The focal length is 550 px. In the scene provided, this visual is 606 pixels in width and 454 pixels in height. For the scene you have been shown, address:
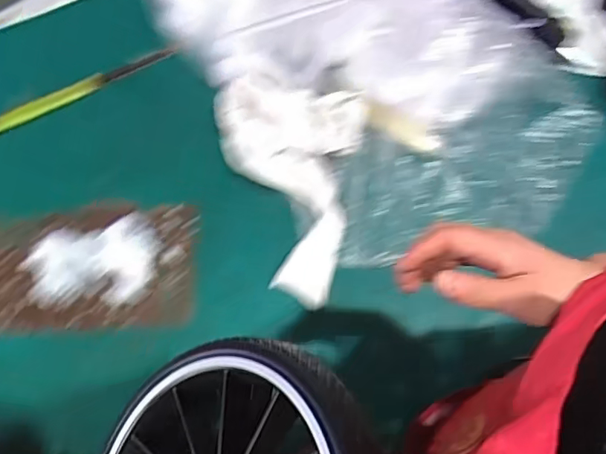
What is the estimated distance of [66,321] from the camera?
60.9 centimetres

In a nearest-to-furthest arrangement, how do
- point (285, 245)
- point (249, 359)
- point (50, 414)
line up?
point (249, 359) → point (50, 414) → point (285, 245)

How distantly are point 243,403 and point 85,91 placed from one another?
501 mm

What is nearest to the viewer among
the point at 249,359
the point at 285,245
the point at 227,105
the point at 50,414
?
the point at 249,359

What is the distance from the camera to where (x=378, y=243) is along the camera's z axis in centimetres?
65.7

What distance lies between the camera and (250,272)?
0.639m

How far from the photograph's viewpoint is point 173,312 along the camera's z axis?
2.004 feet

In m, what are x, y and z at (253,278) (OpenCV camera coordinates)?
(-0.058, 0.060, 0.635)

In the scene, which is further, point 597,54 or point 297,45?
point 597,54

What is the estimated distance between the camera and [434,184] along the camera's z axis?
0.693 m

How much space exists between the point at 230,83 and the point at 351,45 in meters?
0.162

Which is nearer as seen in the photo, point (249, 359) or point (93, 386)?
point (249, 359)

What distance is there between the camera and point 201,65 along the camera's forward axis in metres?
0.756

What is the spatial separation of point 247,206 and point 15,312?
291 millimetres

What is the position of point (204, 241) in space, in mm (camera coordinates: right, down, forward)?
(-118, 18, 656)

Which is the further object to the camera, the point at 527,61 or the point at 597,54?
the point at 597,54

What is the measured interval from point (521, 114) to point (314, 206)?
0.971 feet

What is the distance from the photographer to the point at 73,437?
1.803 ft

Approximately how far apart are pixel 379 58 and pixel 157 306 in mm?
390

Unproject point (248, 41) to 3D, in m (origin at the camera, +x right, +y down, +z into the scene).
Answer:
(-0.065, -0.224, 0.675)

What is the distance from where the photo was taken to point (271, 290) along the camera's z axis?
0.625 m

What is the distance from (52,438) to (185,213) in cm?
28.1

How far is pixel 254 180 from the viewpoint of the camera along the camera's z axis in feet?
2.226
